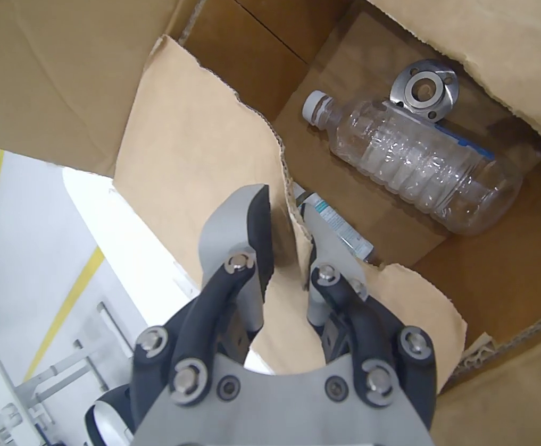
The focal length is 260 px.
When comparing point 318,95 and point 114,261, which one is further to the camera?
point 114,261

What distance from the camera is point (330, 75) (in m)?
0.26

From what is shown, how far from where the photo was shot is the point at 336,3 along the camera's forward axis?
220 mm

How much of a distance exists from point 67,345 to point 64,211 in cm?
130.5

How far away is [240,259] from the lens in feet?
0.28

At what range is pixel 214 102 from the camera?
0.13 meters

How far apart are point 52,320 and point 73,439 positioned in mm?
1739

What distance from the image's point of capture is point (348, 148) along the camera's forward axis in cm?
23.8

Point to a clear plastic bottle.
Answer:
(412, 165)

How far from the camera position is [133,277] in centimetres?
49.4

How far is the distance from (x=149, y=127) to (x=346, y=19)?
225 mm

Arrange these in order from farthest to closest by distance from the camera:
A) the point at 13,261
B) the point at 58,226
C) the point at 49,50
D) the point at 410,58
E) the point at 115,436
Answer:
the point at 13,261, the point at 58,226, the point at 115,436, the point at 410,58, the point at 49,50

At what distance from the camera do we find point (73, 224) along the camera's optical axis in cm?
171.0

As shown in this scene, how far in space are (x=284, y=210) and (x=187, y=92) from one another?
8.8 cm

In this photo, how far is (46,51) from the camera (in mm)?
117

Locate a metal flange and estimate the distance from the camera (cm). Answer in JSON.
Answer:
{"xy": [424, 91], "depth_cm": 21.4}

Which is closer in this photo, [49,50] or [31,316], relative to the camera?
[49,50]

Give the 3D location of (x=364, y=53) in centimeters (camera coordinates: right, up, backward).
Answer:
(9.4, 17.0, -23.7)

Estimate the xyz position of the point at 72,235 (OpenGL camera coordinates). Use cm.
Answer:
(-134.8, -8.8, -174.9)
